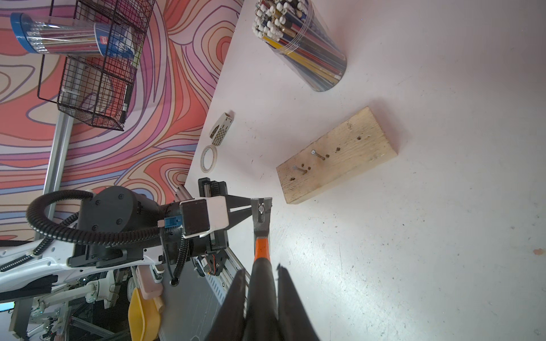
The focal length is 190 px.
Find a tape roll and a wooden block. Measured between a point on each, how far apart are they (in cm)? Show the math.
Tape roll: at (211, 147), depth ≈ 68.1 cm
Wooden block: at (355, 147), depth ≈ 31.4 cm
Difference across the image ≈ 34.0 cm
Depth difference = 68.1 - 31.4 = 36.7 cm
Straight-line distance = √(difference across the image² + depth difference²) = √(34.0² + 36.7²) = 50.0 cm
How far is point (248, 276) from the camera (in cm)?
48.8
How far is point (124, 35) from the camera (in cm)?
43.3
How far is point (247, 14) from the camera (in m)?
0.654
